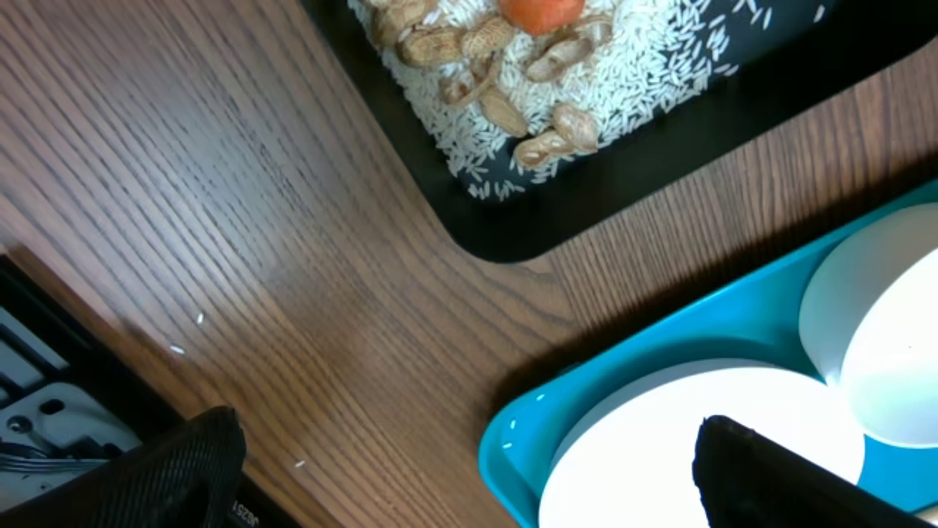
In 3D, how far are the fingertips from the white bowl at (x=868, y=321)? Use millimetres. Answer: Distance is 193 millimetres.
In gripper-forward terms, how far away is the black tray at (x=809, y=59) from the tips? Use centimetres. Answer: 12.0 centimetres in the pointing direction.
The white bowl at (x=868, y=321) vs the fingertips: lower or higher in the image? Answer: The white bowl at (x=868, y=321) is higher in the image.
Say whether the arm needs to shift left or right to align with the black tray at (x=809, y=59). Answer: For the black tray at (x=809, y=59), it's right.
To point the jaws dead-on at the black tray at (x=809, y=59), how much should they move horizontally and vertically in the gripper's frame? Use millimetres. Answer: Shift 126 millimetres to the right and 64 millimetres up.
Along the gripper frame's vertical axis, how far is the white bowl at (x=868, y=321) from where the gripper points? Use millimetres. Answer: In the gripper's frame, the vertical correction needed to align with the white bowl at (x=868, y=321) is 35 millimetres down.
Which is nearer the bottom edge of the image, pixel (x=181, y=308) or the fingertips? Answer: The fingertips are nearer the bottom of the image than pixel (x=181, y=308).
